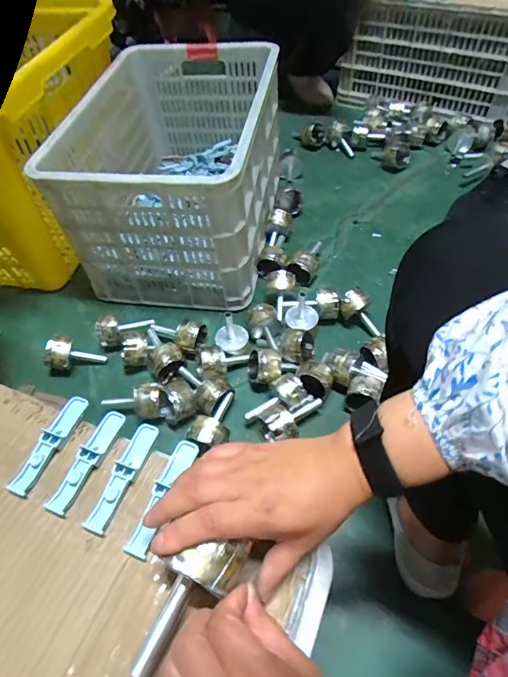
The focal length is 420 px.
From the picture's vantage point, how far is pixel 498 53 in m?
1.11

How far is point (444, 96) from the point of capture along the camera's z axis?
4.024 feet

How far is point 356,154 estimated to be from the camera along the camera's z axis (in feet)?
3.94

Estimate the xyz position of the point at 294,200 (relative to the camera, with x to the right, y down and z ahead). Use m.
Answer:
(0.101, -0.346, 1.061)

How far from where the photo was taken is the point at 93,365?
823mm

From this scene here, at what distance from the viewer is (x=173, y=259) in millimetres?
804

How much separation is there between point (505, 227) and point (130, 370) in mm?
923

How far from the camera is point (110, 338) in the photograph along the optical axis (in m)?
0.80

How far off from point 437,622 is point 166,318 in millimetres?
681

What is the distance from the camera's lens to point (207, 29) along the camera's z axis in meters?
1.66

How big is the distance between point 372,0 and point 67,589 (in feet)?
4.99

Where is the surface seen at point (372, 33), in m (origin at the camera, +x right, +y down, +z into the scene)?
(0.341, -0.883, 1.222)

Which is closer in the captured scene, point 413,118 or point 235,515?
point 235,515

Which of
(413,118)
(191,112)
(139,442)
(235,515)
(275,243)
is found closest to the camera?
(235,515)

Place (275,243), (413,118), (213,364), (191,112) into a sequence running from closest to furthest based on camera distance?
(213,364)
(275,243)
(191,112)
(413,118)

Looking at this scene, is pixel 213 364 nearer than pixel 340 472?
No

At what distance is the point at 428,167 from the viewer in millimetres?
1157

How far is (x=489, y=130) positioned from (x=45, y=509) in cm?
133.9

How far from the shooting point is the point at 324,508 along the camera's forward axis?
11.69 inches

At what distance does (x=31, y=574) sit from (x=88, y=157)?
78.0 centimetres

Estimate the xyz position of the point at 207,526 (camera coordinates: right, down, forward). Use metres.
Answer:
(-0.030, 0.122, 0.274)

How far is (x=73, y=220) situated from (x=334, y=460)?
658 mm

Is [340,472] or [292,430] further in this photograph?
[292,430]
